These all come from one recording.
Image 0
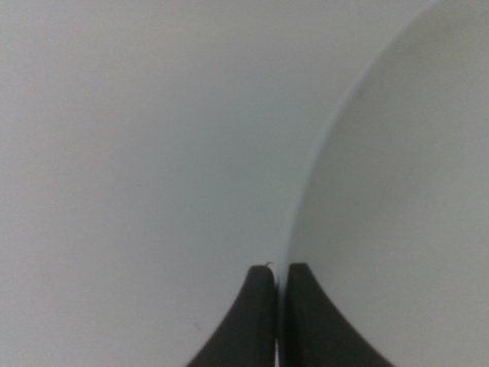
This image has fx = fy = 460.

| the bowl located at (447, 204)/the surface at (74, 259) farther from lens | The surface at (74, 259) |
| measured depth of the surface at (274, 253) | 194mm |
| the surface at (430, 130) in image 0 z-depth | 155mm |
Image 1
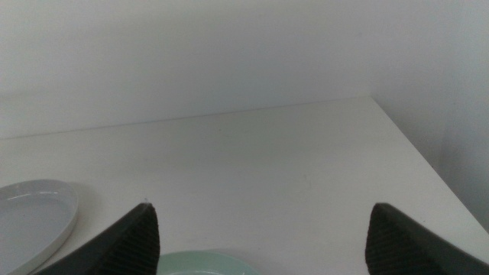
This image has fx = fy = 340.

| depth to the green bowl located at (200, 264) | 318mm |
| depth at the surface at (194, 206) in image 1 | 414mm |
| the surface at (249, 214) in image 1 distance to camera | 387mm |
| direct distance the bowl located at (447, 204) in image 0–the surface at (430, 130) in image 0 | 27mm |
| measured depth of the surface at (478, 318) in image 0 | 162mm |
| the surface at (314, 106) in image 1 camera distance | 635mm |
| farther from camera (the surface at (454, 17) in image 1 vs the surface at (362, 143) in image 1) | The surface at (454, 17) in image 1 |
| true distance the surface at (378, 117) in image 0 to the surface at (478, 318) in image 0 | 81mm |
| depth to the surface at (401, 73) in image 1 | 619mm |
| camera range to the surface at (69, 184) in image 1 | 494mm |
